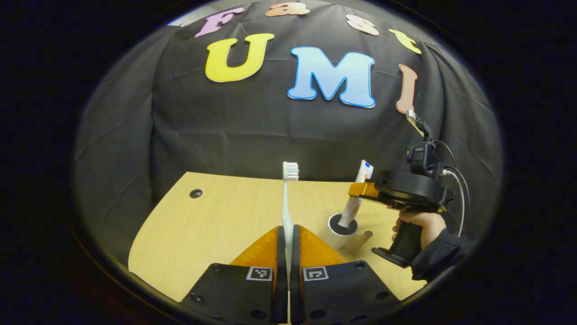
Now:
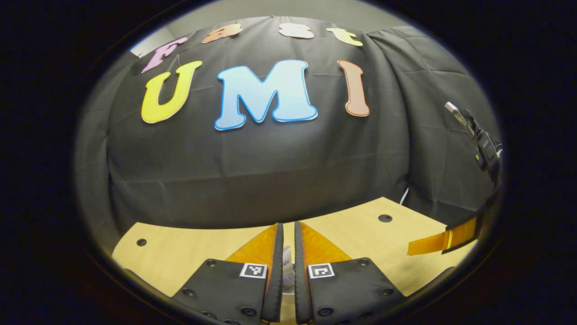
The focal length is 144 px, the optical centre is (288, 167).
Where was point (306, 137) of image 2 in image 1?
[361, 120]
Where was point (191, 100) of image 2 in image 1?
[264, 68]
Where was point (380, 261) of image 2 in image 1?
[387, 225]
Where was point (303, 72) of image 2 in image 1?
[370, 67]
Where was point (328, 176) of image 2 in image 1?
[368, 153]
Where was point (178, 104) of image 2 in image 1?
[253, 69]
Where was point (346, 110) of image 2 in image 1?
[396, 107]
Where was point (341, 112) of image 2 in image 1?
[392, 107]
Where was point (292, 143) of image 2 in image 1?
[350, 122]
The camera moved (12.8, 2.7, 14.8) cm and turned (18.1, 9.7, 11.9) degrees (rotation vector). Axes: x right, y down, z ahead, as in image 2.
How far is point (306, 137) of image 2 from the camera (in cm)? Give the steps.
Same point in image 1: (361, 120)
Lens distortion: too large to triangulate
Depth by eye ≈ 54.1 cm
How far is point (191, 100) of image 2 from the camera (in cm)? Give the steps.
Same point in image 1: (264, 68)
Lens distortion: too large to triangulate
Depth by eye ≈ 42.1 cm
